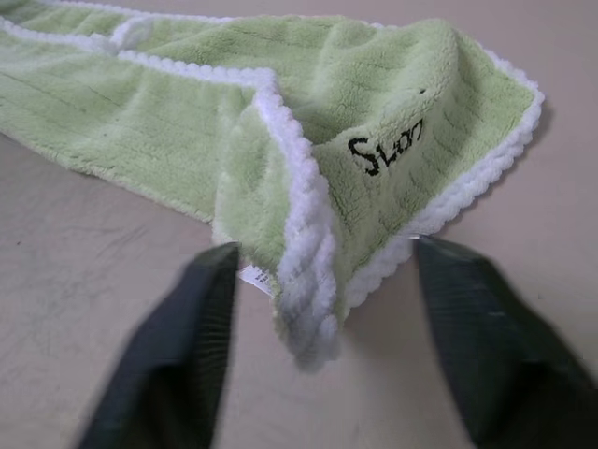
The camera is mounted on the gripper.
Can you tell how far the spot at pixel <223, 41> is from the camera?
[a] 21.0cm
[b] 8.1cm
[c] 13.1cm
[a]

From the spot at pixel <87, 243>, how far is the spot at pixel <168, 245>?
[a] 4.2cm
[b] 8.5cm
[a]

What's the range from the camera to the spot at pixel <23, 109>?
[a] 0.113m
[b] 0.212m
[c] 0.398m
[b]

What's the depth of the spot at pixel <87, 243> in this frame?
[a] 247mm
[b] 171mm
[b]

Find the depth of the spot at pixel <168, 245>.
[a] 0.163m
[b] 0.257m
[a]

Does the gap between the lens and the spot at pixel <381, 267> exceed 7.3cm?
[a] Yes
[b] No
[a]

